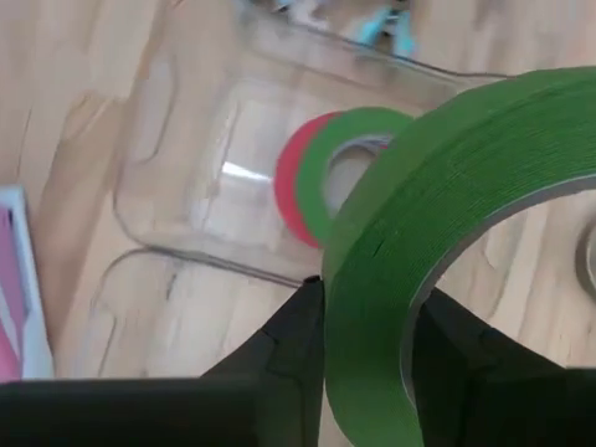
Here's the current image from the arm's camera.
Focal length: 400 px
### how far away is pixel <395, 174> from the camera in this shot
a: 37.4 cm
b: 3.7 cm
c: 8.0 cm
d: 17.2 cm
c: 8.0 cm

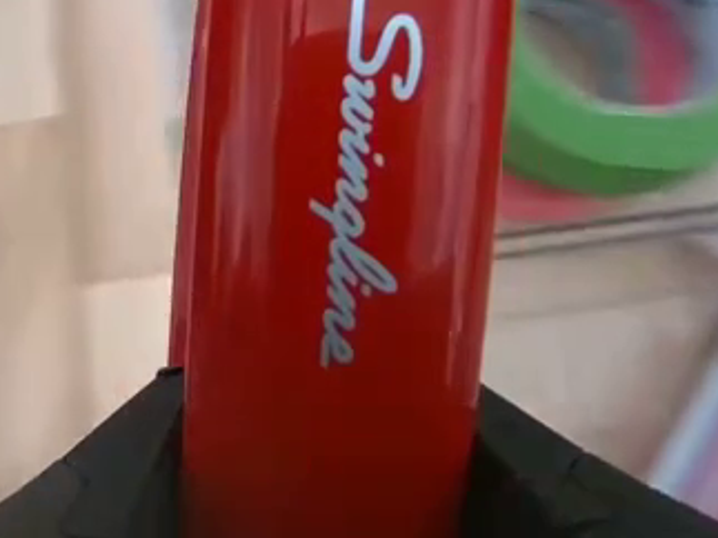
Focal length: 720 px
### how far away is pixel <645, 401> from the camera in this shot
a: 31.2 cm
b: 14.4 cm
a: 31.2 cm

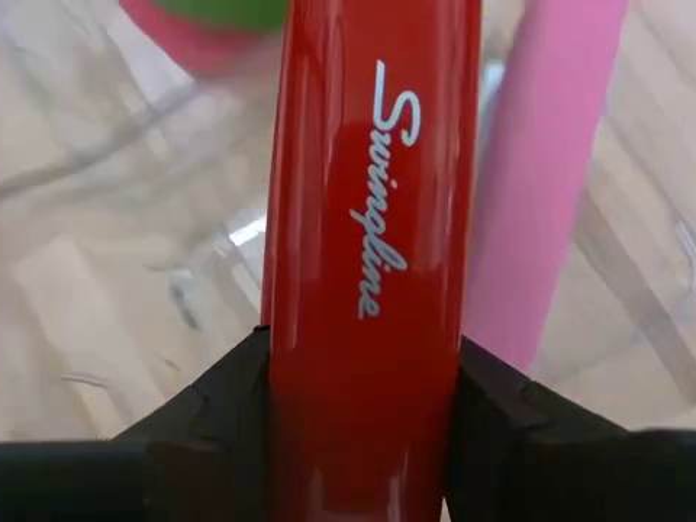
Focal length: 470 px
### how far away is pixel <350, 150> from the camera in this shot
a: 12.6 cm
b: 22.8 cm
c: 7.0 cm
c: 7.0 cm

